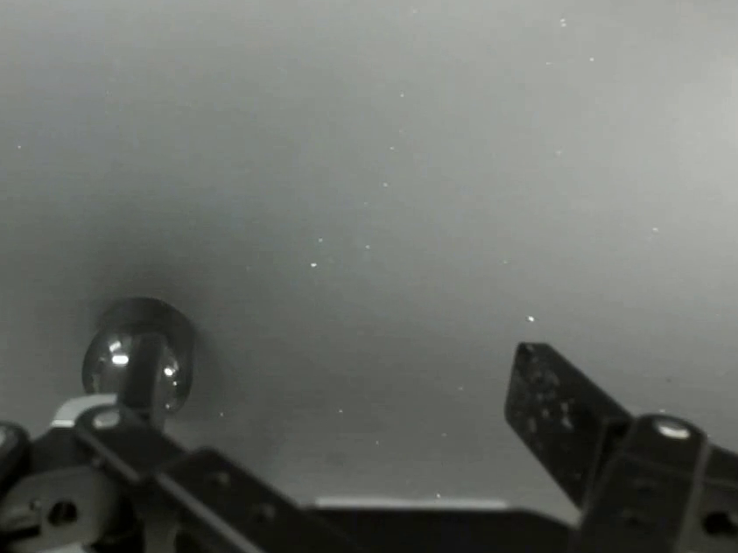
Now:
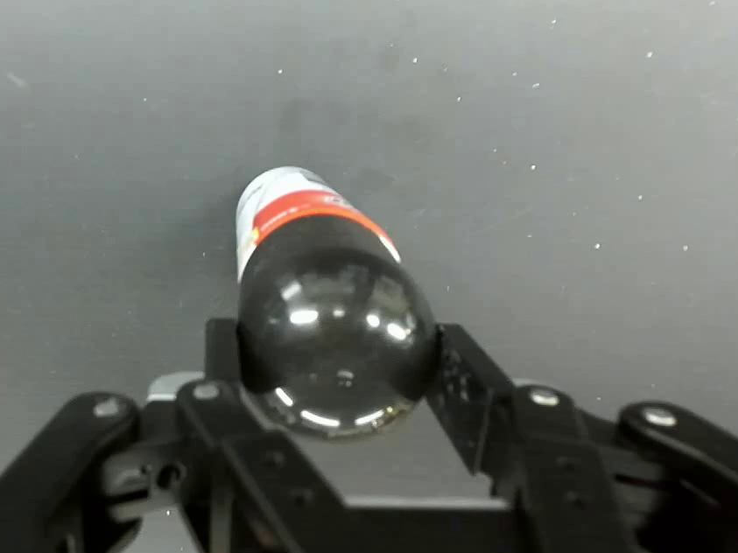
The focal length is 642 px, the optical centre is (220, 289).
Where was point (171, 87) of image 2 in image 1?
hidden
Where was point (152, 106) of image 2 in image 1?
hidden
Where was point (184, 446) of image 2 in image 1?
on the gripper
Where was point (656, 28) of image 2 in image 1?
hidden
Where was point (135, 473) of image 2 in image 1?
on the gripper
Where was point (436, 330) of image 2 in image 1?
on the gripper
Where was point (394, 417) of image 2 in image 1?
moved
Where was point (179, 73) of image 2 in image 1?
hidden
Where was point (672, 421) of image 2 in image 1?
on the gripper
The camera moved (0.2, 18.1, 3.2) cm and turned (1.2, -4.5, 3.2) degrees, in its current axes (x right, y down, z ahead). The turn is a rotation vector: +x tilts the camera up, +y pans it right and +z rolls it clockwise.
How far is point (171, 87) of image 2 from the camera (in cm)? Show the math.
In image 1: hidden, so can't triangulate
Depth: about 31.8 cm
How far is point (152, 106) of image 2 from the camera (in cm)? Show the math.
In image 1: hidden, so can't triangulate
Depth: about 32.0 cm
